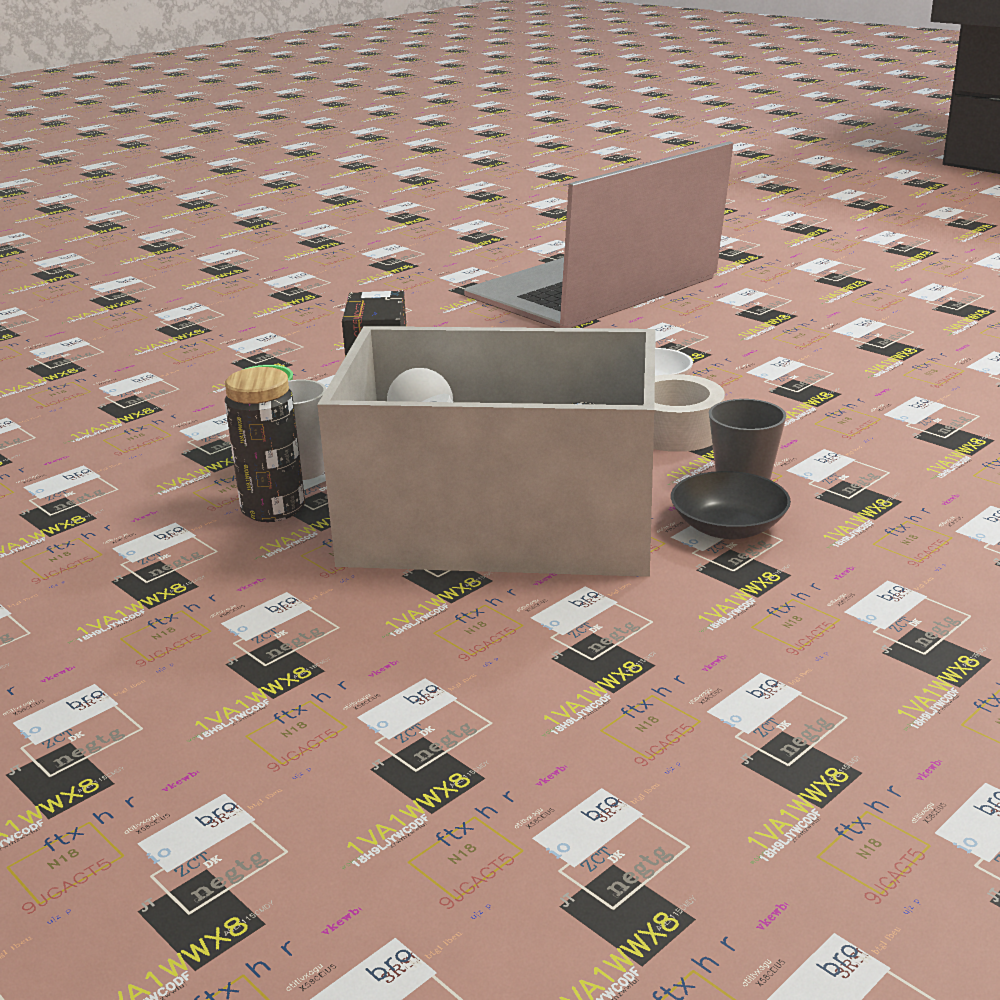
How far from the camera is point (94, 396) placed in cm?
160.2

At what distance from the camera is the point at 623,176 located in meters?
1.700

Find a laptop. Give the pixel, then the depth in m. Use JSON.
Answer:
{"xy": [625, 241], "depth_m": 1.759}

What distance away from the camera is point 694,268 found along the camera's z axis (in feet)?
6.206

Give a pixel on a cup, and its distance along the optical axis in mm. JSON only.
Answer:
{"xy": [746, 443], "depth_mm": 1279}

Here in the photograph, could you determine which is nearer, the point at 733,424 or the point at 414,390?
the point at 414,390

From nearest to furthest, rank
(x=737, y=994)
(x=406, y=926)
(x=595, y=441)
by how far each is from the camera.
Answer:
(x=737, y=994), (x=406, y=926), (x=595, y=441)

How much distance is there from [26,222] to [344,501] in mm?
1484

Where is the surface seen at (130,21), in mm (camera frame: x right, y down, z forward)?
(-1204, -1559, 4108)

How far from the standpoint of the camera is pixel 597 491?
1140 millimetres

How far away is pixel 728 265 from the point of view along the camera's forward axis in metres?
1.989

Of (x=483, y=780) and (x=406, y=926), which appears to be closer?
(x=406, y=926)

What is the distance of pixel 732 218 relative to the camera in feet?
7.290

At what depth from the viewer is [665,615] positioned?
3.667 feet

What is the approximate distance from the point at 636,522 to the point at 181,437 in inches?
23.93

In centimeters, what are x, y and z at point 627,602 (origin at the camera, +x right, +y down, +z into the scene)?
(11.5, 9.3, 113.8)

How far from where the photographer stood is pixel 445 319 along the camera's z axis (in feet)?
5.945

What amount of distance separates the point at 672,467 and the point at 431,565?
32.3 cm

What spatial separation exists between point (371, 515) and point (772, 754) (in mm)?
436
